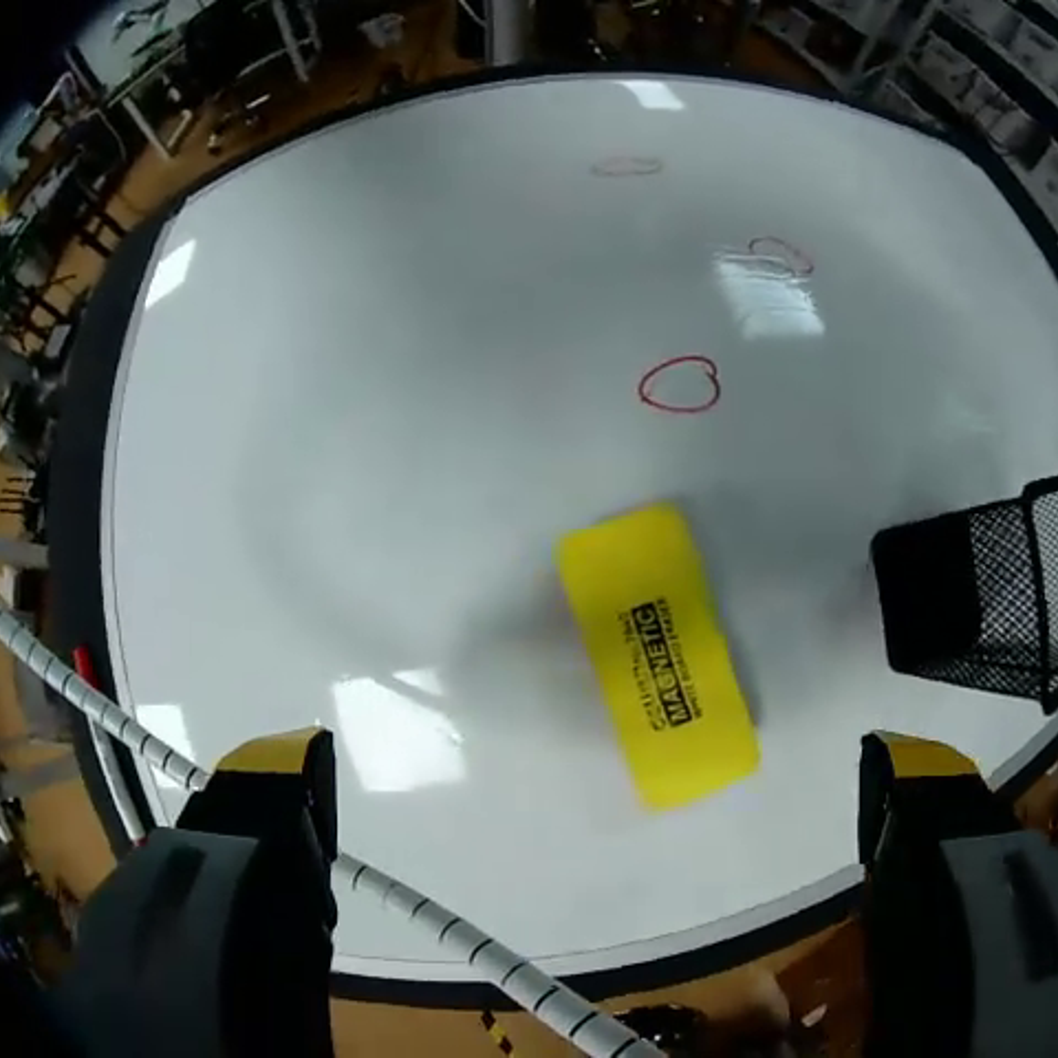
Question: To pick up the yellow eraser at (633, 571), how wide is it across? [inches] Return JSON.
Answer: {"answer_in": 1.8}

